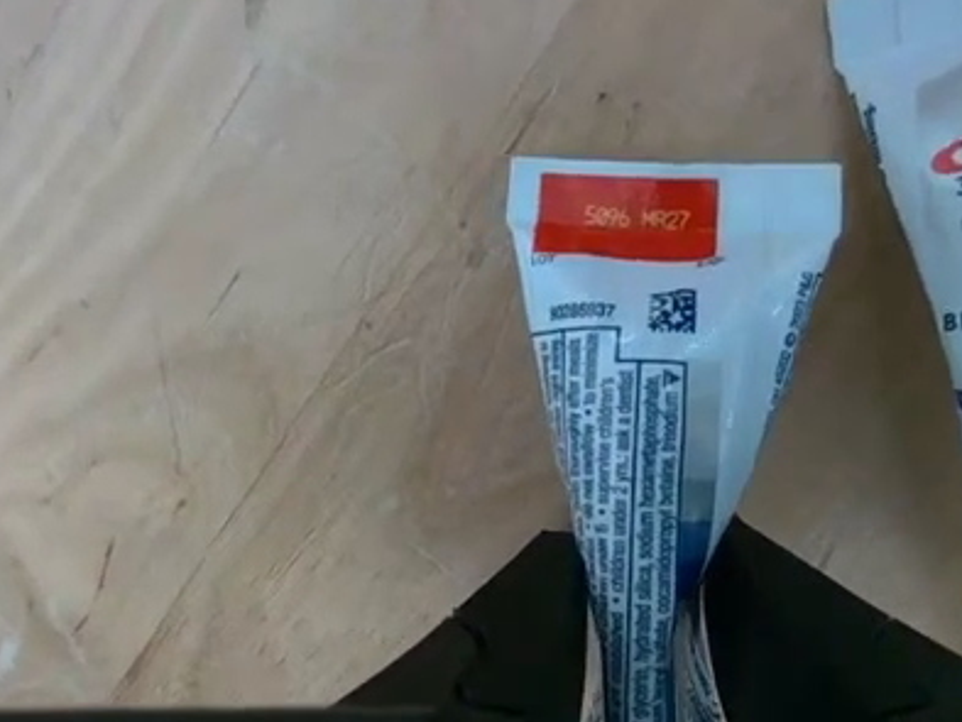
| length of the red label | 0.8 inches. |
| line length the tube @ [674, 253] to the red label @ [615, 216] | 0.3 inches. |
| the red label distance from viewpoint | 3.5 inches. |
